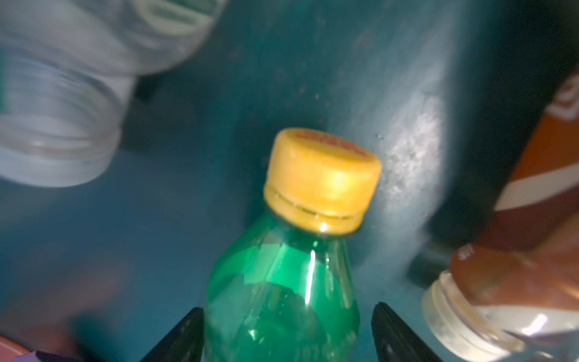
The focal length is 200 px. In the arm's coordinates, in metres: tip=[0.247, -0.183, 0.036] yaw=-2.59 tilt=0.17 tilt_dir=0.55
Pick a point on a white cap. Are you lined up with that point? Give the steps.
White cap: at (455, 335)
Spot straight below the gripper: (292, 266)
Error right in the image: about 0.074 m
Error up in the image: about -0.001 m
Image right, in the arm's axes = (cos(yaw), sin(yaw)) = (cos(-2.59), sin(-2.59)) = (-0.852, -0.524)
Image up, in the arm's axes = (-sin(yaw), cos(yaw)) = (0.524, -0.852)
Move = error right * image right + error up * image up = 0.074 * (-0.852, -0.524) + (-0.001) * (0.524, -0.852) = (-0.064, -0.038) m
Goal = tip + move = (0.247, -0.183) + (-0.064, -0.038) = (0.183, -0.221) m
Distance to move = sqrt((-0.064)^2 + (-0.038)^2) = 0.074 m
Lined up (within 0.02 m)? 0.074 >= 0.02, so no
